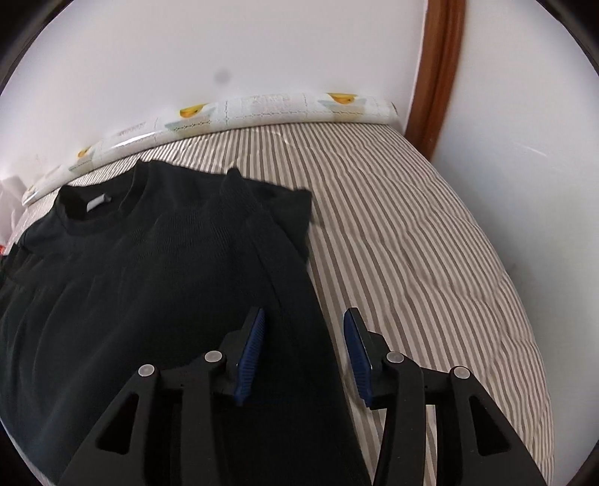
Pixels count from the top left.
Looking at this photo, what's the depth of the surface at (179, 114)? Around 0.277m
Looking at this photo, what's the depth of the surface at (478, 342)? Around 0.132m
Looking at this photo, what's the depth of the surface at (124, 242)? Around 0.159m
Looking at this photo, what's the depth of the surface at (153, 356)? Around 0.108m
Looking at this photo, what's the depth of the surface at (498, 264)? Around 0.177m
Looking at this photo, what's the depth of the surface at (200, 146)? Around 0.279m
